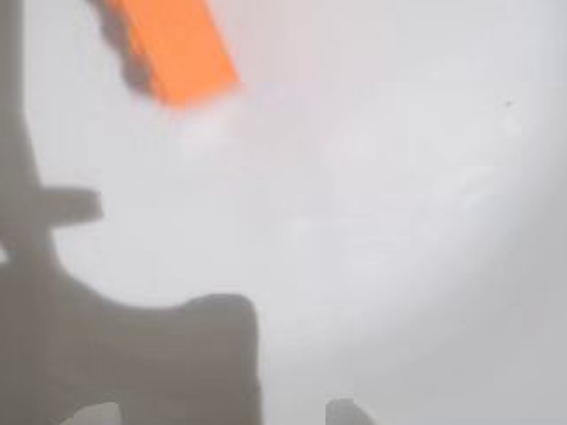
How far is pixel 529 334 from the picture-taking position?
0.113 metres

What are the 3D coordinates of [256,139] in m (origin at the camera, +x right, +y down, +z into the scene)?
(-0.006, -0.015, 0.123)

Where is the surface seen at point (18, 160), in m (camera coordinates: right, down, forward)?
(-0.054, -0.011, 0.121)

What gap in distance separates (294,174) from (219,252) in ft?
0.073

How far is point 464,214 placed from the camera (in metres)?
0.121

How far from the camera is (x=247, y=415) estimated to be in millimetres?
117

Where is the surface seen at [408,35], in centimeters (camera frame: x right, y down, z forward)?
(2.5, -3.6, 12.4)

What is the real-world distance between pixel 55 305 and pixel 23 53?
5.2cm

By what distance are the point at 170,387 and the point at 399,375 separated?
1.74 inches

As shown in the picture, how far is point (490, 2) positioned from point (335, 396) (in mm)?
83

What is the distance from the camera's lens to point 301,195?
123mm

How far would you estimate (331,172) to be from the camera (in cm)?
12.3

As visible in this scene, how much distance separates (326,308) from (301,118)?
3.9 cm

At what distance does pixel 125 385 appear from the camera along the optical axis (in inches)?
4.66

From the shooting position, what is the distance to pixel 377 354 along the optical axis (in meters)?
0.117

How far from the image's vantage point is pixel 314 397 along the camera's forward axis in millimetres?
116

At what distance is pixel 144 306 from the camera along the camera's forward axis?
0.401ft

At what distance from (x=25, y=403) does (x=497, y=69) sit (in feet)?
0.369
